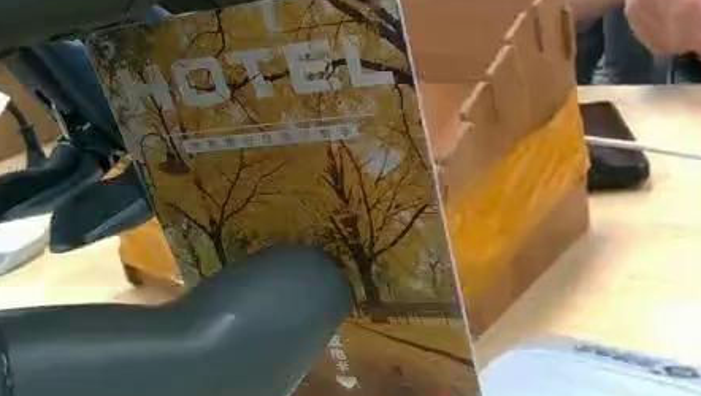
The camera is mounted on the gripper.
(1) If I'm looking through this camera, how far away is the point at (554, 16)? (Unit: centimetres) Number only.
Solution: 29.3
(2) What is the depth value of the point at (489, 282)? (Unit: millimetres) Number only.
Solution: 279
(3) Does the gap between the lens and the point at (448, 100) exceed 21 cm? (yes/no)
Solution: yes
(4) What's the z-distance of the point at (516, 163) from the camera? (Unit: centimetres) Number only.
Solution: 28.4
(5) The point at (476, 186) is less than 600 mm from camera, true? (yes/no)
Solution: yes
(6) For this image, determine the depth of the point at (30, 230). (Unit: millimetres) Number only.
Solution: 458
